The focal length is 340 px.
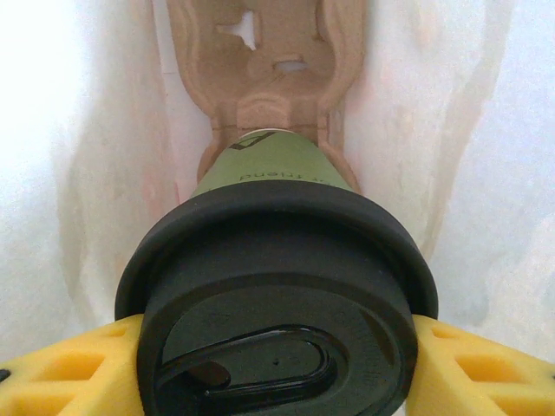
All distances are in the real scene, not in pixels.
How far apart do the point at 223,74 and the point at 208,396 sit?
0.464ft

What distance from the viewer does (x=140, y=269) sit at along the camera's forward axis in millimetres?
81

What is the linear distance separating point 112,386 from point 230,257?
1.35 inches

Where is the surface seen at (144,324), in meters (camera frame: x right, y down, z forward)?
(-0.027, 0.024, 0.070)

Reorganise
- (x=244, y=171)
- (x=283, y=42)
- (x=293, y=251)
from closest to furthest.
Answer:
(x=293, y=251), (x=244, y=171), (x=283, y=42)

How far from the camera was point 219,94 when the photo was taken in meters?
0.17

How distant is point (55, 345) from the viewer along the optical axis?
0.07 metres

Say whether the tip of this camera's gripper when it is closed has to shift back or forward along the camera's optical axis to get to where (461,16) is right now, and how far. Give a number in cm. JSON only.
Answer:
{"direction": "forward", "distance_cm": 8.5}

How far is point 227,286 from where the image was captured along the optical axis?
0.209 feet

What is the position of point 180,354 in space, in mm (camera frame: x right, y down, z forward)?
(-20, 32, 75)

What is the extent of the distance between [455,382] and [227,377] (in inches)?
2.05

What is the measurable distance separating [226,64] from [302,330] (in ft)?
0.46

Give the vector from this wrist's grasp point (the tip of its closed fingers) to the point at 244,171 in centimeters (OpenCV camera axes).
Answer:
(-1.0, -4.6, 0.7)

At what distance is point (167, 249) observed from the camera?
3.08 inches

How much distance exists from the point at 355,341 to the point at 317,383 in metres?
0.02

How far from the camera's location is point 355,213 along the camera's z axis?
0.239ft

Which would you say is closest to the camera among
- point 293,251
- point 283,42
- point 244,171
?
point 293,251

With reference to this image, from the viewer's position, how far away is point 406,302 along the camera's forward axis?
0.241 ft

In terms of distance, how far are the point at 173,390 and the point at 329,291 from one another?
4.7cm

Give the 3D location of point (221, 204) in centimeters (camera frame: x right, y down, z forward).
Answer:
(-1.1, -0.1, 7.2)

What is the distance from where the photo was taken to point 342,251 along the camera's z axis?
7.0 centimetres

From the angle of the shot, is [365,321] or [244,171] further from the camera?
[244,171]

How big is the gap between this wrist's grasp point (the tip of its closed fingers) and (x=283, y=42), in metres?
0.14

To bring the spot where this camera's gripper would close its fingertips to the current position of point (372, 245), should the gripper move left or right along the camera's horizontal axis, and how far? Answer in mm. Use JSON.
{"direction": "right", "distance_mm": 21}

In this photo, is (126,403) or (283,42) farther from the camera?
(283,42)

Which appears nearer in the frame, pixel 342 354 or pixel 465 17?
pixel 342 354

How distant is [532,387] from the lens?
60mm
